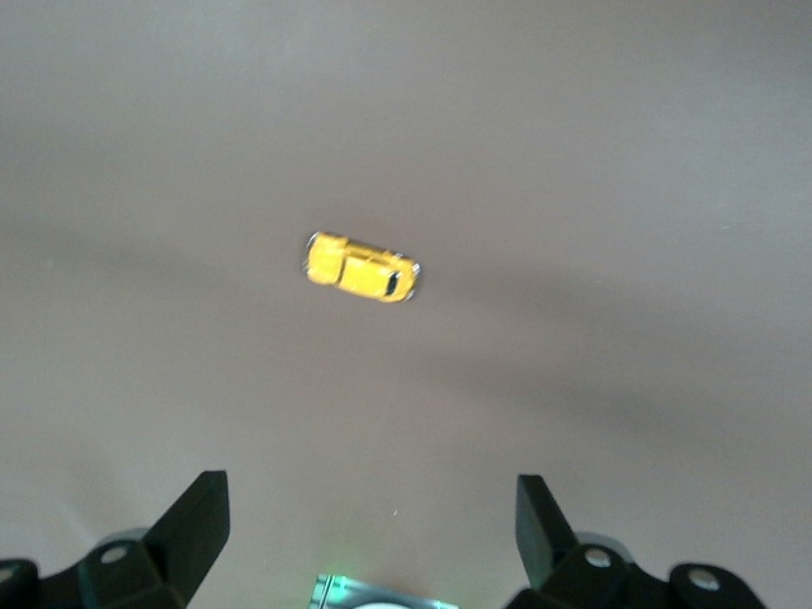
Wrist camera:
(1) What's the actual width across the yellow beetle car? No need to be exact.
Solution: 5 cm
